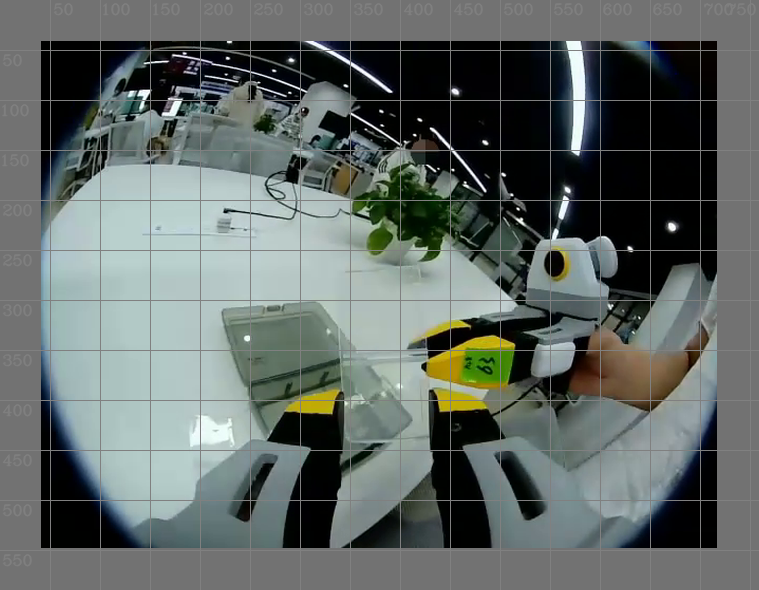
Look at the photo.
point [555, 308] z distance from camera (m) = 0.15
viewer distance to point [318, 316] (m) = 0.34
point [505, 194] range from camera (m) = 1.76
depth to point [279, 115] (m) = 2.76
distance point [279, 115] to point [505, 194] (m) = 3.99
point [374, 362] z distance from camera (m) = 0.12
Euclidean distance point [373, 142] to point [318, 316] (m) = 5.71
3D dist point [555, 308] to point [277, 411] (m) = 0.30
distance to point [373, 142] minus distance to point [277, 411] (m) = 4.42
